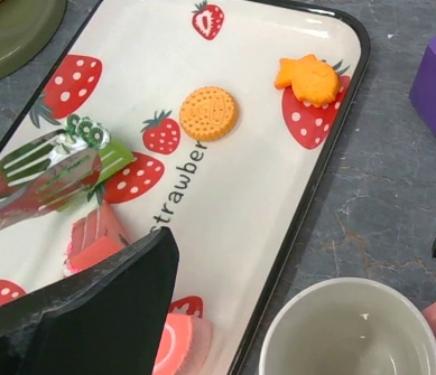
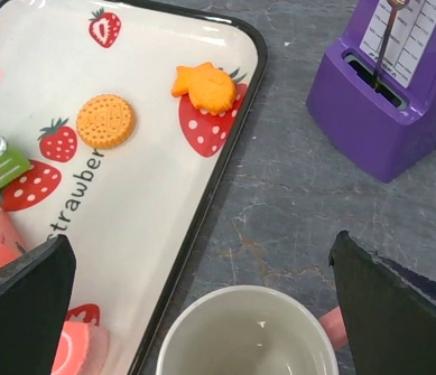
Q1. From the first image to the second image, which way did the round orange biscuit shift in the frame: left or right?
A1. left

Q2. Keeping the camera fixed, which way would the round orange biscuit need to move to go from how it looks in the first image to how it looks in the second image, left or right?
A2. left

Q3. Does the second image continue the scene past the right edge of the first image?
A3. yes

